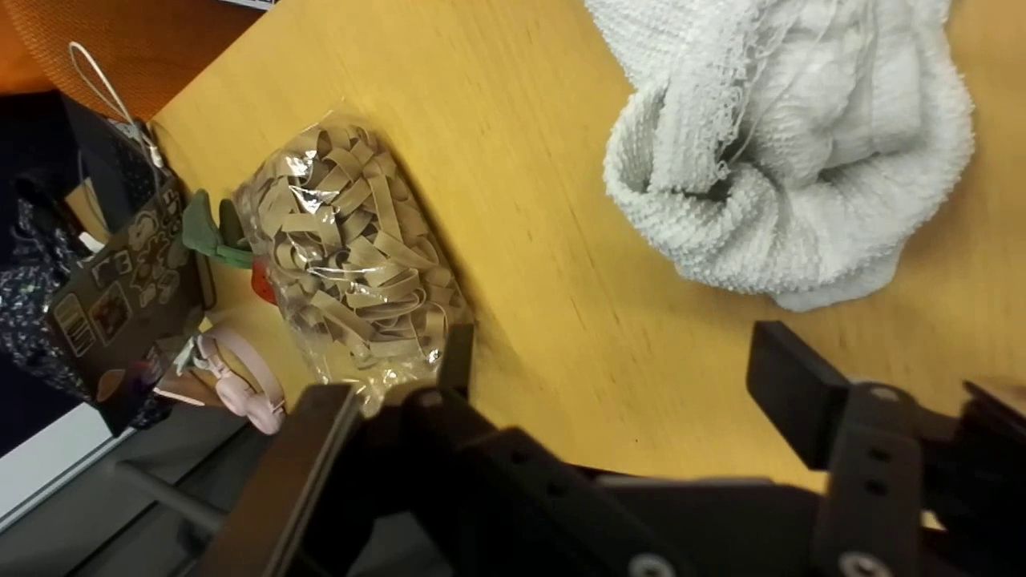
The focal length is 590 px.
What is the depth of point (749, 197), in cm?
22.8
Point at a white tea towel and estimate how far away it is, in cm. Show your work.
Location: (789, 153)
Endpoints: (606, 155), (970, 155)
Size in the image = 970 - 606 = 364 px
True size: about 13.4 cm
Distance = focal length * true size / size in the image = 590 * 13.4 / 364 = 21.7 cm
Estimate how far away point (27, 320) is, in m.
1.034
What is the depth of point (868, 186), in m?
0.231
